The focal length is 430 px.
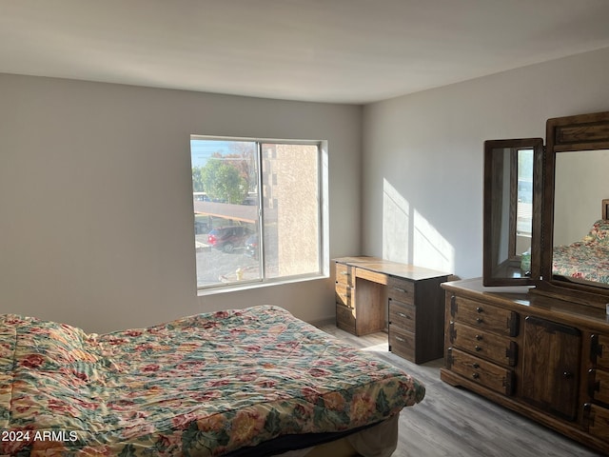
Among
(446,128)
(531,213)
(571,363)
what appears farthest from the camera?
(446,128)

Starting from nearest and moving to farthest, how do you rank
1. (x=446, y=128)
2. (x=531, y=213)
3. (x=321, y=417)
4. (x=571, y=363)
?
(x=321, y=417)
(x=571, y=363)
(x=531, y=213)
(x=446, y=128)

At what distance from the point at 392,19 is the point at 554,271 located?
2.07 metres

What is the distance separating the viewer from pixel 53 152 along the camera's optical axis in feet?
11.6

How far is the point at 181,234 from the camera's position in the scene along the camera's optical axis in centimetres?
412

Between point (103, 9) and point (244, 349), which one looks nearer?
point (103, 9)

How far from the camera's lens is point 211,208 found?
4.39m

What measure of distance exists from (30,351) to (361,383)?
165cm

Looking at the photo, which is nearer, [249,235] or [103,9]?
[103,9]

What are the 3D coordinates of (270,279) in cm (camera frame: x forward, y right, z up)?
(481, -37, -56)

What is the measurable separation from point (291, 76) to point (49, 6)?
183cm

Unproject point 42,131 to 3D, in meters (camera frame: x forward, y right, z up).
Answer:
(3.49, -2.11, 0.78)

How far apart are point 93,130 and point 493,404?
3.82 meters

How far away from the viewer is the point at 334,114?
491cm

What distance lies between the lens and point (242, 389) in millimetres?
2084

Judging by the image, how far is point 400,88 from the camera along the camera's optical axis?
161 inches

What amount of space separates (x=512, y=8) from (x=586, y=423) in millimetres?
2361

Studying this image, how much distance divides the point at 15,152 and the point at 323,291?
3.22 m

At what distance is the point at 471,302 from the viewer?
10.6 ft

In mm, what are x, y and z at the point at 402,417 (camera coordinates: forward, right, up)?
(3006, 675, -1307)

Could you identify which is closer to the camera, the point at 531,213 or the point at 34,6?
the point at 34,6

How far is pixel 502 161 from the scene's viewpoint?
326 cm

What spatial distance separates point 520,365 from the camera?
9.62 feet
